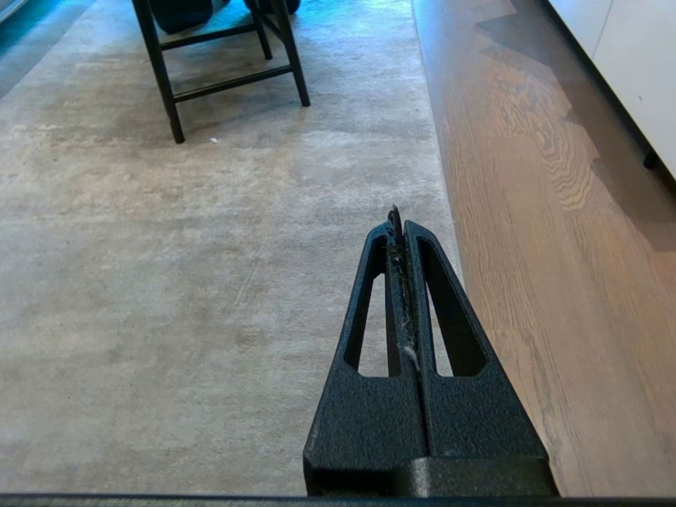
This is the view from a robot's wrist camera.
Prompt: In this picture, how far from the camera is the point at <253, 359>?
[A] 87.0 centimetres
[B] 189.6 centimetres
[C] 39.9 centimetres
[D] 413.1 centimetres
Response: A

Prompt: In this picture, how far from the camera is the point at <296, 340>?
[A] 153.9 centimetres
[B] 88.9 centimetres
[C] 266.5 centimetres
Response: B

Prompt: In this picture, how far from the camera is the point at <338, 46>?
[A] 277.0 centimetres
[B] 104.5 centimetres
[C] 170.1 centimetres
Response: C

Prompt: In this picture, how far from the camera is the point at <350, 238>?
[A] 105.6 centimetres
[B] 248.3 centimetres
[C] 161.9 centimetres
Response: A

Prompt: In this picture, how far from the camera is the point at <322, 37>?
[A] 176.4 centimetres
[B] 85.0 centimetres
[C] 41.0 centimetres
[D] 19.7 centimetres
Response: A

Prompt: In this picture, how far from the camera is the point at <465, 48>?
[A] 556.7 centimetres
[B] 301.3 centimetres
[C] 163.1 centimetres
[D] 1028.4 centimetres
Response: C

